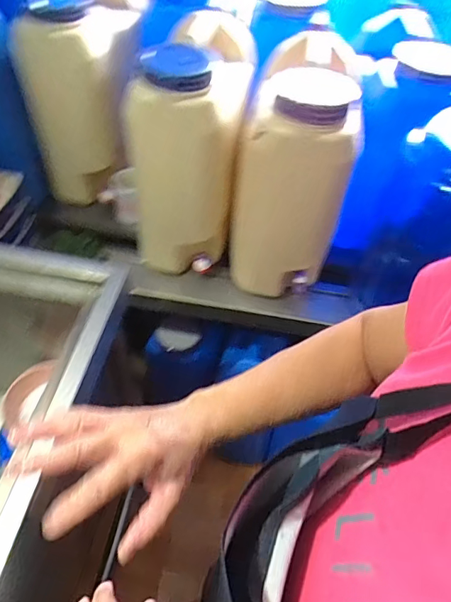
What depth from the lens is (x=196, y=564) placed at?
4.561ft

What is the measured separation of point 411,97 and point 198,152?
37.7 cm

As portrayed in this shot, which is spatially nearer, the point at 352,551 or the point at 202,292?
the point at 352,551

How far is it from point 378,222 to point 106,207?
631 mm

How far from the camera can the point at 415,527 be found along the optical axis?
0.786ft

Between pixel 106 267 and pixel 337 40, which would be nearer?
pixel 106 267

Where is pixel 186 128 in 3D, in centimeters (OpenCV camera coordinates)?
(-5.9, -26.3, 69.3)

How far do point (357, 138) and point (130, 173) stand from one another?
53.0 cm

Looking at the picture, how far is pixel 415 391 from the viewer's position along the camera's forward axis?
0.270m

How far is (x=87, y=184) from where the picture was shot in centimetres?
107.6

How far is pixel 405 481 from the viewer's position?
0.852ft

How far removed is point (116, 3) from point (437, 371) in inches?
40.56

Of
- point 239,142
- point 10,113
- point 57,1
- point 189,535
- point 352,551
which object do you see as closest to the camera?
point 352,551

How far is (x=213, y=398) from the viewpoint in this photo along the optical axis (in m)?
0.429

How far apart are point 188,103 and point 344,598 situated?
2.039ft

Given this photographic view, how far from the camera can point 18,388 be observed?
2.654ft

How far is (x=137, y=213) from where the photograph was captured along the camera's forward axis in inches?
42.76

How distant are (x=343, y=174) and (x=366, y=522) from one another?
0.604m

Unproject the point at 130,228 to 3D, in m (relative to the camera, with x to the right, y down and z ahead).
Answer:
(-0.230, -0.176, 1.105)

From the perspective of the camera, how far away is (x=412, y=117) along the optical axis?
0.801 m

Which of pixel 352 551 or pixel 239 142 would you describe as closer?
pixel 352 551

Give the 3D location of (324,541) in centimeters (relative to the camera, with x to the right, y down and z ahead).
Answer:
(6.2, 15.0, 28.5)

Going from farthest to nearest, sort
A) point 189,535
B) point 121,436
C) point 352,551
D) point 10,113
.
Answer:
point 189,535, point 10,113, point 121,436, point 352,551
